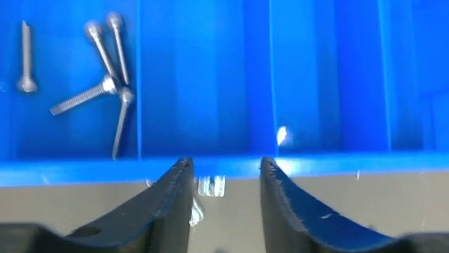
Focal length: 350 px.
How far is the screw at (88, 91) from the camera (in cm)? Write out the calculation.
True size: about 4.1 cm
Edge pixels: (59, 103), (115, 82)
Apparent size = sqrt((115 - 59)^2 + (103 - 82)^2) = 60 px
Distance from the camera = focal length * true size / apparent size = 350 * 4.1 / 60 = 23.9 cm
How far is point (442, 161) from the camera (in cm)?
21.6
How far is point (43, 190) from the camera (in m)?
0.238
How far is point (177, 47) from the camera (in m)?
0.263
